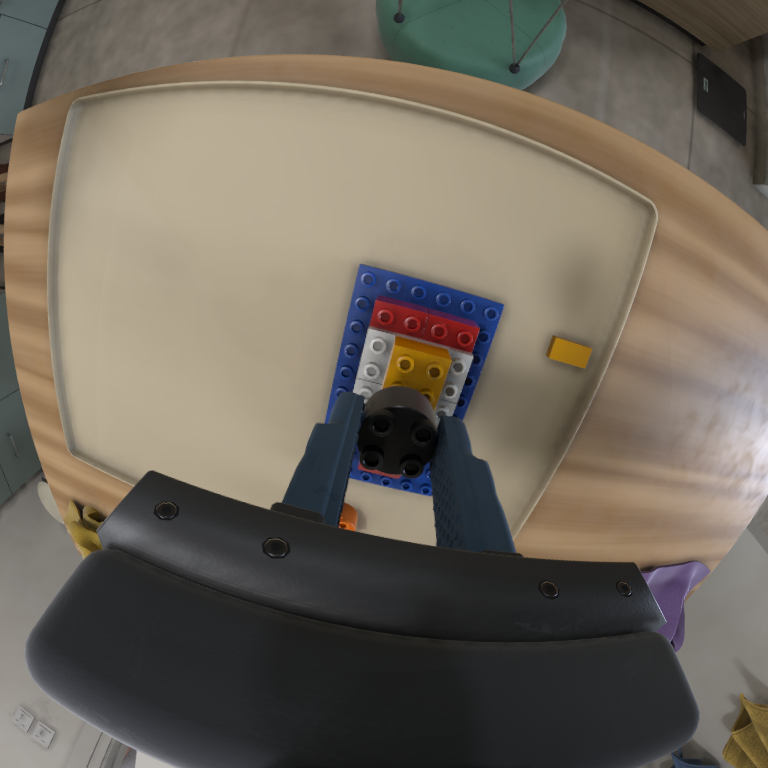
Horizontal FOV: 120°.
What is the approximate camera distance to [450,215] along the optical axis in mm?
209

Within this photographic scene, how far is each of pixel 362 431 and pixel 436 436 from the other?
2.8cm

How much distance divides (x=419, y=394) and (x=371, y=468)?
0.036m

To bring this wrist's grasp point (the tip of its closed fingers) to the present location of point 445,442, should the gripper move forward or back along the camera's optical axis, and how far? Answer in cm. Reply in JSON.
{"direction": "back", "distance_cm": 2.1}

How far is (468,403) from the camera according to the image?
251mm

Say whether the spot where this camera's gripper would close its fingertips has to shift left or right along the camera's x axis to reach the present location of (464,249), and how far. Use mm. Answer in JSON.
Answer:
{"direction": "right", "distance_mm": 45}

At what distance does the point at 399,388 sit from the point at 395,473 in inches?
1.36

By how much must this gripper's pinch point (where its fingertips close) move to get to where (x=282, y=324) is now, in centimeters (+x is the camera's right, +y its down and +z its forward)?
(-7.5, -5.8, 9.1)

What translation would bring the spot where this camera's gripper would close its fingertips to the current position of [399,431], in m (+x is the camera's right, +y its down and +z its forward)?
(0.000, 0.001, -0.014)

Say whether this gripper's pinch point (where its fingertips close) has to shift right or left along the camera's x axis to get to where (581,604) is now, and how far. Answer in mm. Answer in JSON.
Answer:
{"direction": "right", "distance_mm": 32}

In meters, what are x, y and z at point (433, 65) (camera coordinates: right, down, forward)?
(0.124, -0.800, 0.669)

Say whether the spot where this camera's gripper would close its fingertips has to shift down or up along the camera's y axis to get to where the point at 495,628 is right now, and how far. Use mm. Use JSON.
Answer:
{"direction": "down", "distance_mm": 22}

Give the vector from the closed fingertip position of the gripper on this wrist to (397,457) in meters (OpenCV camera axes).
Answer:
(0.000, 0.012, -0.009)

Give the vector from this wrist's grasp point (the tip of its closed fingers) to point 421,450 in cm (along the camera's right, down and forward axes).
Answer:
(0.9, 0.9, -1.1)

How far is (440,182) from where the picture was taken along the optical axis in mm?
201

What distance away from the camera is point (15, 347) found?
0.878 ft

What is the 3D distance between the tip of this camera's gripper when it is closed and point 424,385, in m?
0.052

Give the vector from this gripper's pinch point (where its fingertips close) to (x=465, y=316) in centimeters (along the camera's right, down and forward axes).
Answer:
(4.6, -6.0, 7.5)

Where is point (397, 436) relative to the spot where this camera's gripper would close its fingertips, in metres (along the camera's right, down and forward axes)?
(-0.001, 0.003, -0.013)

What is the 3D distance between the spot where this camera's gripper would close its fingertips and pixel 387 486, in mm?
140
